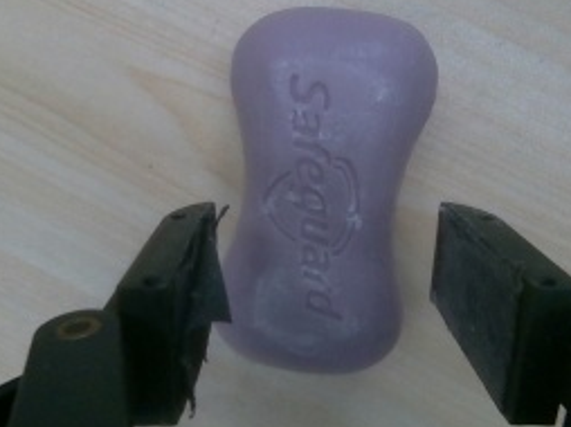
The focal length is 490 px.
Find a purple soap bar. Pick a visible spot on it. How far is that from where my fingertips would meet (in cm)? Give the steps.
Where the fingertips would meet: pixel (321, 232), depth ≈ 11.2 cm
Purple soap bar: pixel (333, 75), depth ≈ 11.4 cm
Forward = object depth - fingertip depth = 11.4 - 11.2 = 0.2 cm
Right of the fingertips ≈ 0.3 cm
Down from the fingertips ≈ -3.7 cm
Total distance = sqrt(forward^2 + right^2 + down^2) = sqrt(0.2^2 + 0.3^2 + (-3.7)^2) = 3.7 cm
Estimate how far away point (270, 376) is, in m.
0.161
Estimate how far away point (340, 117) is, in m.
0.115
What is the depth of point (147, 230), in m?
0.158
